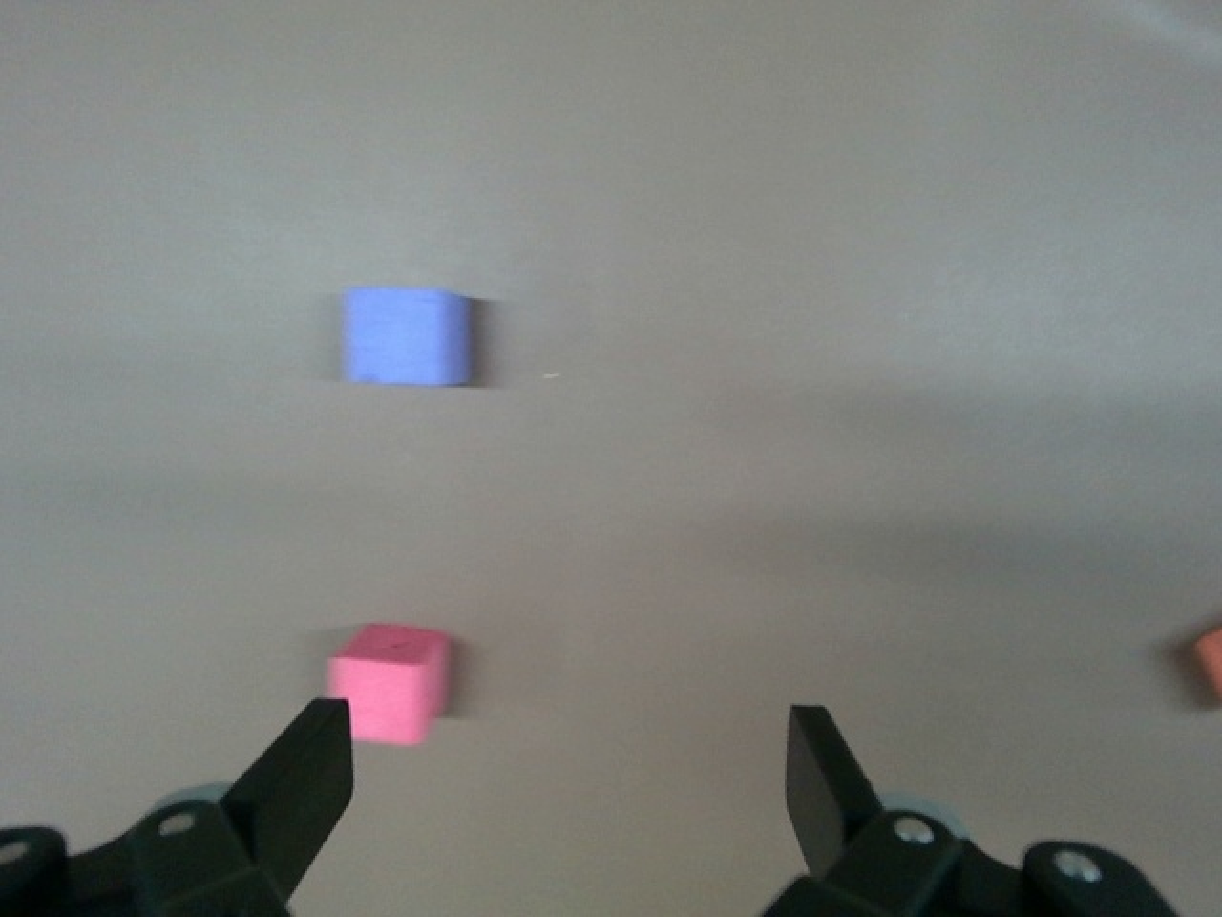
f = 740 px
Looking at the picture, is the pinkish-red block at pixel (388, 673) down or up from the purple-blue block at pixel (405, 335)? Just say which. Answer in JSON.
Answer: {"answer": "down"}
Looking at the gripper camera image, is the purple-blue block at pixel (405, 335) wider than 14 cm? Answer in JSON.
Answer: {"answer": false}
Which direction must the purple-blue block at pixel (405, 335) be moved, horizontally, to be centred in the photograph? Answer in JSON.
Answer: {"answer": "right"}
